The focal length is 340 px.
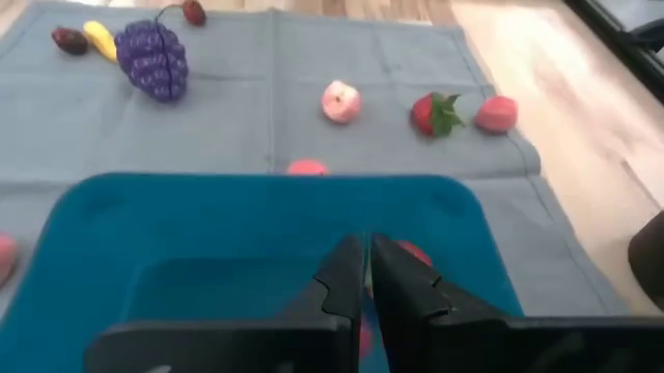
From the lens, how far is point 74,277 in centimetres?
13.9

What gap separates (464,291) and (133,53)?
0.898 ft

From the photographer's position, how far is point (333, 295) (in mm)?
66

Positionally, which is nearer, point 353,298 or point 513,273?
point 353,298

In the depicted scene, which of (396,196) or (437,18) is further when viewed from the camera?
(437,18)

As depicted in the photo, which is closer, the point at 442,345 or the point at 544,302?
the point at 442,345

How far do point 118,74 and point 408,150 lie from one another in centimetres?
24.9

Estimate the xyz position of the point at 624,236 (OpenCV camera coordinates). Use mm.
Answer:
(215, 35, 246)

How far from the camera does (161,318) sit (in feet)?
0.571

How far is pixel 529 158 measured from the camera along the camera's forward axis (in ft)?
0.919

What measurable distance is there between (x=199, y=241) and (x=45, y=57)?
24.1 centimetres

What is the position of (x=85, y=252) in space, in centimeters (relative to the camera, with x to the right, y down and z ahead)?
(-10.9, 2.8, 14.6)

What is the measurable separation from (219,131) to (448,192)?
0.575 feet

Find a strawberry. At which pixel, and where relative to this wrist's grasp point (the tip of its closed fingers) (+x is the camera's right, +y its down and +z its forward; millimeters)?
(434, 114), offset (70, -78, 159)

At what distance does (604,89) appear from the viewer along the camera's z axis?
14.26 inches

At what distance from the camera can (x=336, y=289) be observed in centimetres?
6.8

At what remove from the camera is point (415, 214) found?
18.2 cm

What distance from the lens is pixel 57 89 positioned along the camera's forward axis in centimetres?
26.1
